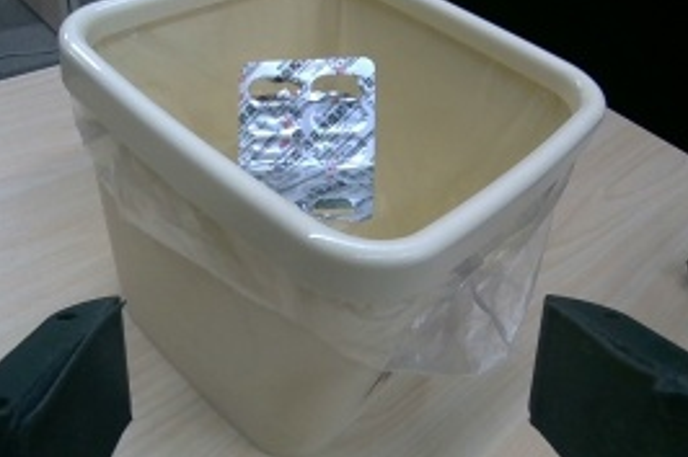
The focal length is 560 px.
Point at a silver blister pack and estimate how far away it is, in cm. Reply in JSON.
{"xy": [306, 96], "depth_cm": 23.8}
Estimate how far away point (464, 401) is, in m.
0.29
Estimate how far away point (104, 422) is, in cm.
8.9
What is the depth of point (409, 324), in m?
0.18
